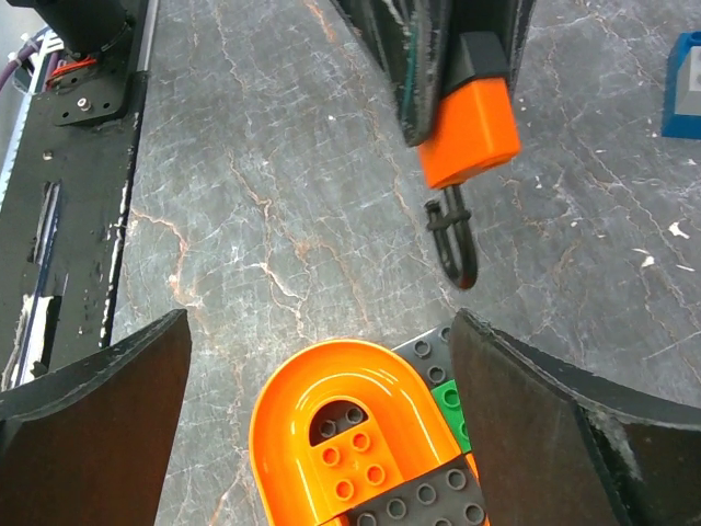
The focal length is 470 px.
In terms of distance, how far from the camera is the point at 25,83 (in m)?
0.43

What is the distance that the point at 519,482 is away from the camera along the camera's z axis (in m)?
0.10

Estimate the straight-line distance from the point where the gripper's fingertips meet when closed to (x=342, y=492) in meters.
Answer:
0.11

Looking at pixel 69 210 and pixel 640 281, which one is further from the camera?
pixel 69 210

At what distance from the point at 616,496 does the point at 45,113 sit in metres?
0.49

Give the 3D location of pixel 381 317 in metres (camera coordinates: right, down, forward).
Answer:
(0.018, 0.032, 0.280)

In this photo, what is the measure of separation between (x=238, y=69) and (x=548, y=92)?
0.783 ft

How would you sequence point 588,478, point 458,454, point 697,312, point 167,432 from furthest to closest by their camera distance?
point 697,312 > point 458,454 > point 167,432 > point 588,478

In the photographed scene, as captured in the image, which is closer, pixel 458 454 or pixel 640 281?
pixel 458 454

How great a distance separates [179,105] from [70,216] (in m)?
0.12

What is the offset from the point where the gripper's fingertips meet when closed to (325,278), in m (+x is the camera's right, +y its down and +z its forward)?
(-0.006, -0.007, 0.147)

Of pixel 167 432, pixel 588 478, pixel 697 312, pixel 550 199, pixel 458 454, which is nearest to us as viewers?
pixel 588 478

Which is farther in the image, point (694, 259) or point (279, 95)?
point (279, 95)

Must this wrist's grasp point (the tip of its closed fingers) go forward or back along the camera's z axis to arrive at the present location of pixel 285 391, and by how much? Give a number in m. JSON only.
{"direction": "forward", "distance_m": 0.097}

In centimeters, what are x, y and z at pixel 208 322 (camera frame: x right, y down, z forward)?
(-9.1, 3.8, 29.9)

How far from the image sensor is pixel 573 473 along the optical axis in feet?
0.25

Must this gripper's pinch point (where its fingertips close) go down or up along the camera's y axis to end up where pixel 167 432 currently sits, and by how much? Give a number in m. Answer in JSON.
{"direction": "down", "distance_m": 0.027}

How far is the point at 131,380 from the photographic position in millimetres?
99

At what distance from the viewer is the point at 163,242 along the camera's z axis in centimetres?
33.1

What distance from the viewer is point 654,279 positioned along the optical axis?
0.26 metres

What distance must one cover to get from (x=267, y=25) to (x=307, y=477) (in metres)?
0.36

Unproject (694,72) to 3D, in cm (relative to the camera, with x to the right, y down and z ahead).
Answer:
(18.5, -10.2, 26.3)

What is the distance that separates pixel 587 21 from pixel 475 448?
33.4 centimetres

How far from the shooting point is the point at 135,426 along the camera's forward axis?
3.97 inches

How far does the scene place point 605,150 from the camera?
0.973 ft

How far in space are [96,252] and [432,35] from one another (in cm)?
29.1

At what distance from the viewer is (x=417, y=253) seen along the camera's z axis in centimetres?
29.2
